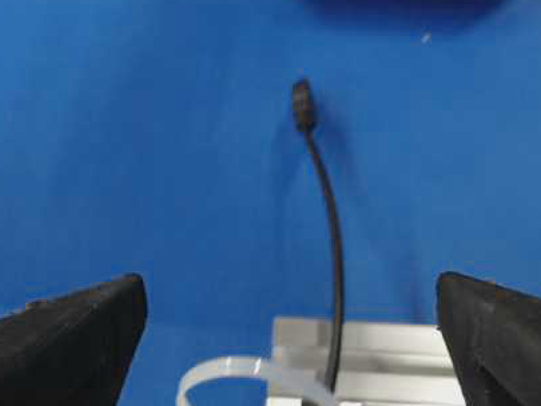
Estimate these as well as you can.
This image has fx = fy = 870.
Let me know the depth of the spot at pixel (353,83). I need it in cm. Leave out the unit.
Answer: 34.9
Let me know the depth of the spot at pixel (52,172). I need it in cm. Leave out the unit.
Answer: 32.5
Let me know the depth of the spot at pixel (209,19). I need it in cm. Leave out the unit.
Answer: 37.3
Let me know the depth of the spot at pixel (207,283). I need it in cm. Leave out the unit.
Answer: 29.5
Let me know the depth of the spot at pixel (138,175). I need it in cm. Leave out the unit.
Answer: 32.3
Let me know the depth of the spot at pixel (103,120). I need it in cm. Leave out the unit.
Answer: 34.0
